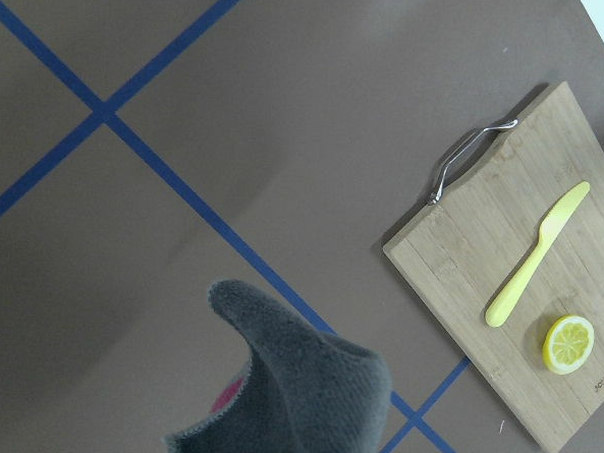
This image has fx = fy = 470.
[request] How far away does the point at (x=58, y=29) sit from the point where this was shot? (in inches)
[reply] Its depth is about 13.0 in.
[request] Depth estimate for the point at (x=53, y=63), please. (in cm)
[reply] 33.4 cm, roughly.
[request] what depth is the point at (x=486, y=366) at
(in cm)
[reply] 47.0 cm from the camera.
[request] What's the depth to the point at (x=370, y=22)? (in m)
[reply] Approximately 0.398 m.
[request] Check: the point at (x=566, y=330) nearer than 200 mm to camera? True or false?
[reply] False
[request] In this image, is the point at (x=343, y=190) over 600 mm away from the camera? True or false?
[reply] False
